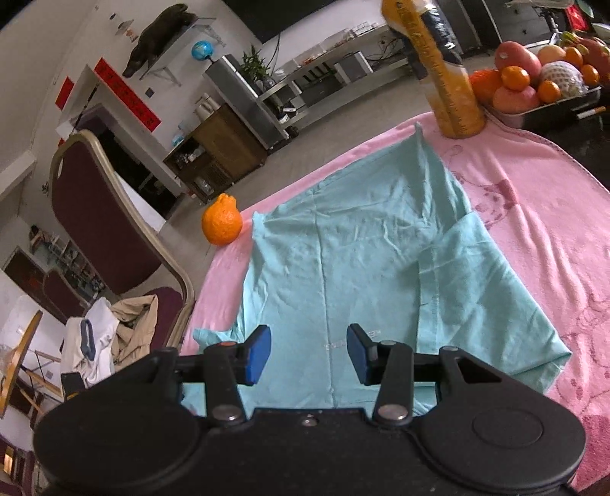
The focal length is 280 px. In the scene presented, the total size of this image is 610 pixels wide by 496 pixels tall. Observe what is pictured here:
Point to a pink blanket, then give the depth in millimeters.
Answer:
[533, 198], 245 millimeters

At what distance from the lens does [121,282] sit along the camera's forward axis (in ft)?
2.191

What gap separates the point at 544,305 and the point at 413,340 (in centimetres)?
12.7

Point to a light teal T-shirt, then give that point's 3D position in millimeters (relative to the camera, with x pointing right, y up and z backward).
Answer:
(362, 259), at (63, 4, -346)

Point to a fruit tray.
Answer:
(541, 103)

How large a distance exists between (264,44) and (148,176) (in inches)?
104.63

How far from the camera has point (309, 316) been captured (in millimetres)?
335

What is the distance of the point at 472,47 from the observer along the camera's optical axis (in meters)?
1.429

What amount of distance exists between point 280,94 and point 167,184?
228.7cm

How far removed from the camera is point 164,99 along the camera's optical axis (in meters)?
2.055

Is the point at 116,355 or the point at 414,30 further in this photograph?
the point at 116,355

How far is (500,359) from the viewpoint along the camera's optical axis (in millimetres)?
178

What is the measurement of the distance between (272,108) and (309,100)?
12.38 inches

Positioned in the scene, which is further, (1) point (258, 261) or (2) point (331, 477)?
(1) point (258, 261)

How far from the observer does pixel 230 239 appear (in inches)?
23.44

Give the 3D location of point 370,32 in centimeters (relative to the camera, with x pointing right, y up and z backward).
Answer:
(41.8, 164.7, -149.6)

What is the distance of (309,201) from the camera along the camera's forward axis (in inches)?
20.35

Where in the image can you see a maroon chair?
(99, 213)

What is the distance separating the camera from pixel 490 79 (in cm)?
31.5

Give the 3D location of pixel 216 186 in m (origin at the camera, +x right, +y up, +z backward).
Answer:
(-0.863, 0.693, -2.420)

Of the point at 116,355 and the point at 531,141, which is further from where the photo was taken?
the point at 116,355

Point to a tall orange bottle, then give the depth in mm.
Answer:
(454, 87), 323 mm
